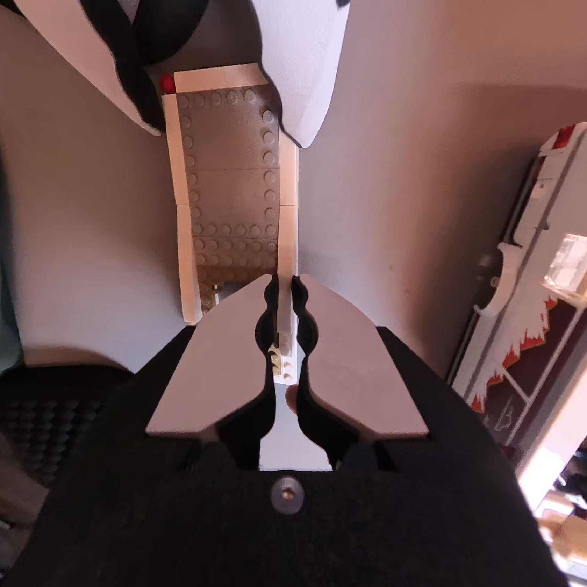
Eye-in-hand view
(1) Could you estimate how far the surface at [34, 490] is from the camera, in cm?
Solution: Approximately 188.5 cm
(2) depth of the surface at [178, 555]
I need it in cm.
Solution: Approximately 4.2 cm
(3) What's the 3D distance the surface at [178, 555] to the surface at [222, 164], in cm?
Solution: Approximately 13.8 cm
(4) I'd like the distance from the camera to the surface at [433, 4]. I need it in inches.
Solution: Approximately 4.1 in
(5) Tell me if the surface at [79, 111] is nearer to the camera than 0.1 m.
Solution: No
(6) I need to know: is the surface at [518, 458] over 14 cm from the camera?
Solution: No
